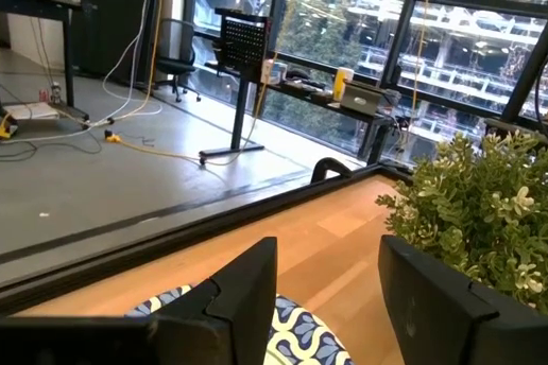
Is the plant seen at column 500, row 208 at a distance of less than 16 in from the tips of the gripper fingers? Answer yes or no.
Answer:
Yes.
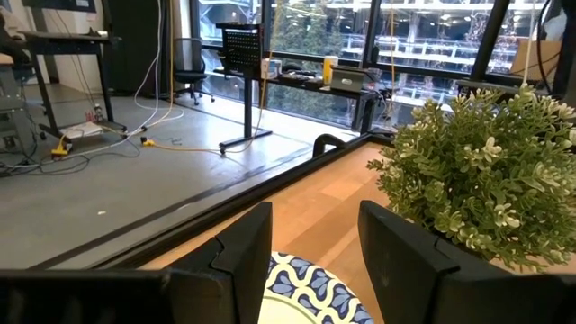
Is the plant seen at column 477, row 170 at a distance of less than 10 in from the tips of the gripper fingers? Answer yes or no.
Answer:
Yes.
